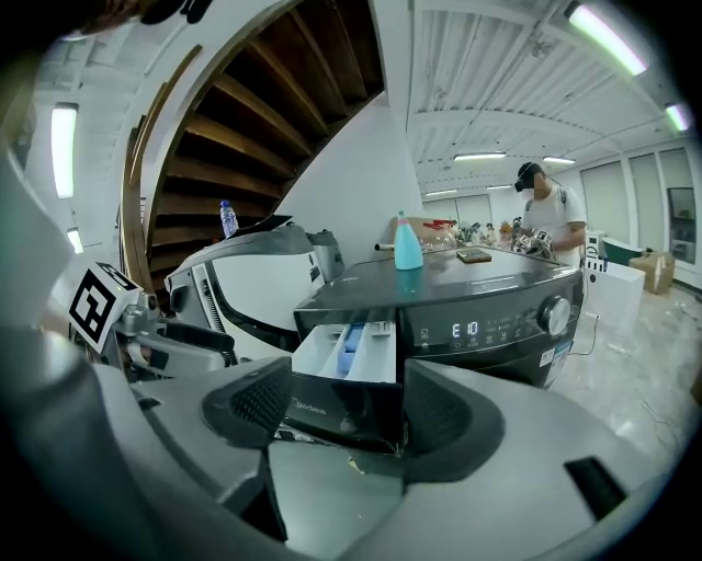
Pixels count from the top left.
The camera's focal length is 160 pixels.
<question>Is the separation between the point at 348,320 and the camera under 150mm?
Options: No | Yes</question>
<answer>No</answer>
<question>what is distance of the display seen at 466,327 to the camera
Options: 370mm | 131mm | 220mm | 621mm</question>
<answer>220mm</answer>
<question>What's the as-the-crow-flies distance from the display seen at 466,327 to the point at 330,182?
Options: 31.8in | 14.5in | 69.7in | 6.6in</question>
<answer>69.7in</answer>
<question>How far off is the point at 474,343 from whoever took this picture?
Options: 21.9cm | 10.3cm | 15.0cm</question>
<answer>21.9cm</answer>
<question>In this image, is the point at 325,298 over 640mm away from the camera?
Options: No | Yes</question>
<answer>No</answer>
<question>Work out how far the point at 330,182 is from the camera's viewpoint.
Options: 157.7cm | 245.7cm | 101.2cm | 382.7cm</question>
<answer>157.7cm</answer>
